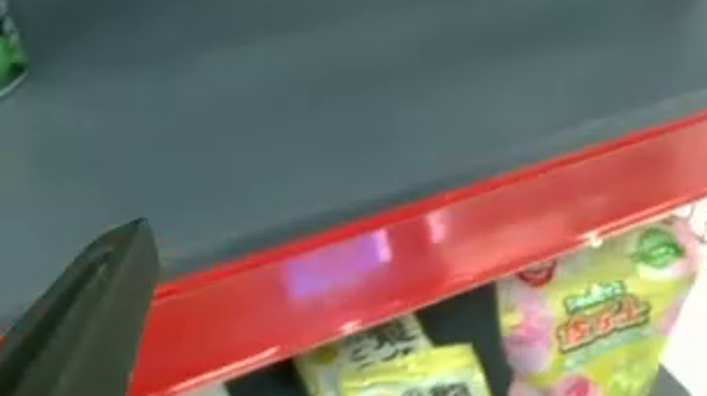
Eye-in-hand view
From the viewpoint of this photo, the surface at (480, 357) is 0.712 m away.
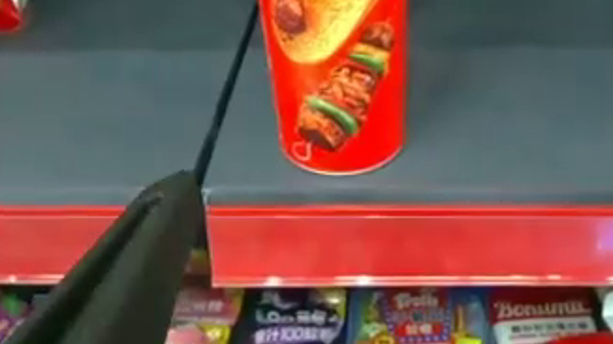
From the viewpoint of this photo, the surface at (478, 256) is 0.279 m away.
